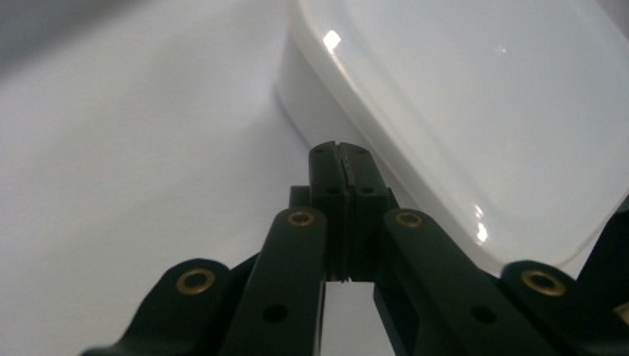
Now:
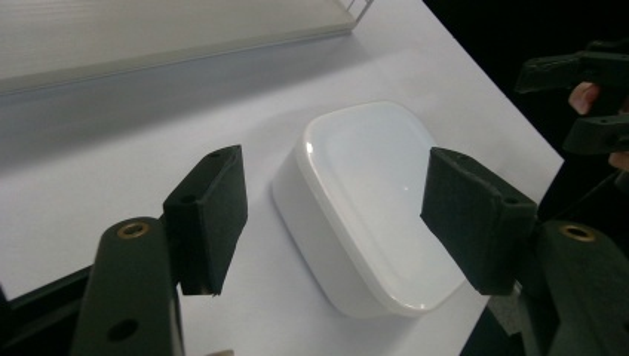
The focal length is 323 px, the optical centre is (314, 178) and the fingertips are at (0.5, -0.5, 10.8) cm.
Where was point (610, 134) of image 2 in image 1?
out of view
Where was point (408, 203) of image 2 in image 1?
[508, 73]
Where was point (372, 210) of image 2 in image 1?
[439, 100]
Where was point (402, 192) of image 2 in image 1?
[495, 56]
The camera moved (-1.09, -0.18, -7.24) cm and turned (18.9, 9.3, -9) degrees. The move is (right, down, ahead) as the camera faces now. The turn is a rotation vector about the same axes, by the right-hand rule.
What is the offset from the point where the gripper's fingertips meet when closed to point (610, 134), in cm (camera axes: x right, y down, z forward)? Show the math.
Match in image 1: out of view, so can't triangulate
Estimated depth ≈ 19.1 cm
Right of the camera ≈ 17.7 cm
Down from the camera ≈ -2.6 cm
Offset = (right, down, depth) - fingertips = (17.7, -2.6, 19.1) - (0.5, -0.5, 10.8) = (17.2, -2.1, 8.3) cm
Between the fingers? no
